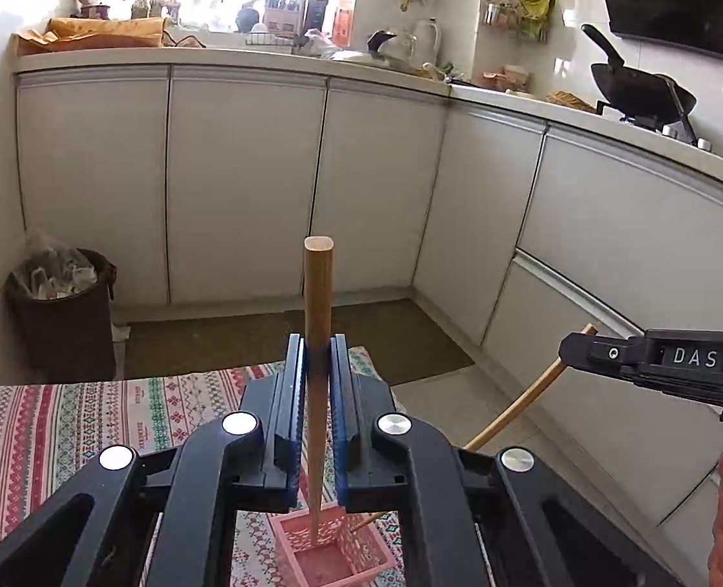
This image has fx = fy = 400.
When pixel [475, 317] and pixel [61, 155] are compared by distance to the camera, the closer is pixel [61, 155].
Measured from the camera, pixel [169, 341] is 101.4 centimetres away.
The z-distance from the camera to pixel [302, 171] is 101.0 centimetres.
